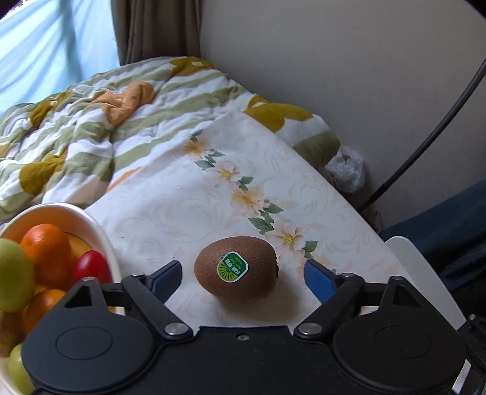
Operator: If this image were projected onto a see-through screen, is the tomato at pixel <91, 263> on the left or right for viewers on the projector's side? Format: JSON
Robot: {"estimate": "left"}
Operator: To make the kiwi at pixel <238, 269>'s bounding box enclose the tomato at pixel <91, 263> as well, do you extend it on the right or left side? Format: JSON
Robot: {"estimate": "left"}
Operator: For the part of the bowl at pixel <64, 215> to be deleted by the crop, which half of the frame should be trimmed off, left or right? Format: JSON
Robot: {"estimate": "left"}
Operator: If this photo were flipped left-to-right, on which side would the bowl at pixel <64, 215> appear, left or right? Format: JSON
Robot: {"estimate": "right"}
